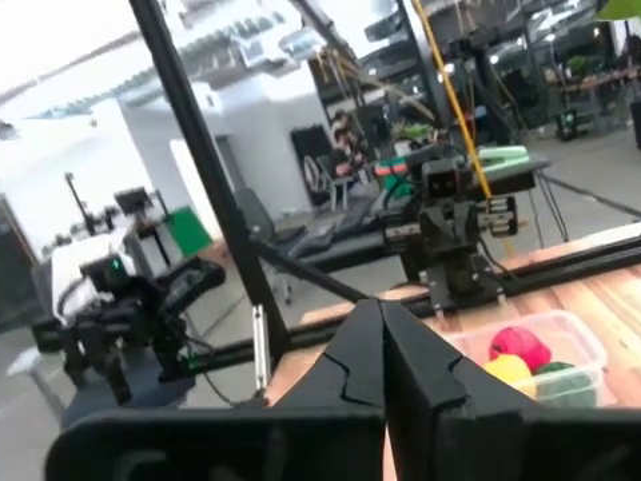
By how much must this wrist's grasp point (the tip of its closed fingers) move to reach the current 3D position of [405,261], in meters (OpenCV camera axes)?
(0.214, 0.037, 1.050)

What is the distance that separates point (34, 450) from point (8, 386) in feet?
5.582

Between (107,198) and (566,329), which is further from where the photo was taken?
(107,198)

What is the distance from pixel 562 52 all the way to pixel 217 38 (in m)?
4.140

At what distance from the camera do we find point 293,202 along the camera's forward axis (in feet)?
17.276

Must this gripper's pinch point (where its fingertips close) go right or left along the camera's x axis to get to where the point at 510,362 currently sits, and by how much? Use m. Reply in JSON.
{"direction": "right", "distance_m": 0.168}

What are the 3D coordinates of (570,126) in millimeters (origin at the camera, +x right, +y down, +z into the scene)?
(3146, -1433, 5228)

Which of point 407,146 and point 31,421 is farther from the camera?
point 31,421

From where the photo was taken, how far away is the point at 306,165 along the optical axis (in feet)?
16.751

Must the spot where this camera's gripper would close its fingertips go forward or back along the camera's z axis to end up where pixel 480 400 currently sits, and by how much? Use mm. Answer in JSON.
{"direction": "back", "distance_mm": 49}

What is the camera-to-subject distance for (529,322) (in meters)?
0.483

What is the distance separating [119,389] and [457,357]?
833mm

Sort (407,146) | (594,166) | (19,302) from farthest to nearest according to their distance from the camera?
(19,302) > (594,166) > (407,146)

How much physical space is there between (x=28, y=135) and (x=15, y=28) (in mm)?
1082

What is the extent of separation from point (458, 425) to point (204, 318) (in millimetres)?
4238

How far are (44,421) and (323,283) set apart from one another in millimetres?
3370

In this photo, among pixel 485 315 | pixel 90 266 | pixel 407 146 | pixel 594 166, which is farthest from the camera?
pixel 594 166

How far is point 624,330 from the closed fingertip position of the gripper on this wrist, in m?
0.574

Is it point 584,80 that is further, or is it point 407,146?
point 584,80

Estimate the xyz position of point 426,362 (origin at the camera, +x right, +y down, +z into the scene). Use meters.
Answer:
(0.018, 0.021, 0.072)

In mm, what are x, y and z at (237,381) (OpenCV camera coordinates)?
(-168, 287, 885)

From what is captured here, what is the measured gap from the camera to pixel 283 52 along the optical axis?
17.312 feet

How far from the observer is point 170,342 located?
34.86 inches

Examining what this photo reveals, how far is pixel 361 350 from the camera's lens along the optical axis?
0.246 ft

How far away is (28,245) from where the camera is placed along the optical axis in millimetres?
4952

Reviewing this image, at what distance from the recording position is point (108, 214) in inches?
205.61

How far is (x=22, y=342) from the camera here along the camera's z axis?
207.63 inches
